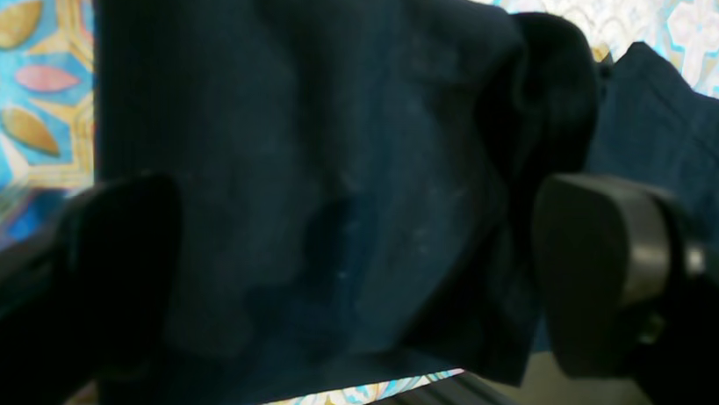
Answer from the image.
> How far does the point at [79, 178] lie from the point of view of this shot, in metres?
About 0.156m.
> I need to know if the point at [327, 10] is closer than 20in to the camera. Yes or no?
Yes.
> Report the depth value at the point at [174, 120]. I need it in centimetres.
Close to 15.0cm.
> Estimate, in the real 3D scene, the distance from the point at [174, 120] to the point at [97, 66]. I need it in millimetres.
Close to 30mm.
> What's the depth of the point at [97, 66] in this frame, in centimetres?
About 15.2cm.
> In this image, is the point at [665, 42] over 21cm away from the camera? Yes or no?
Yes.
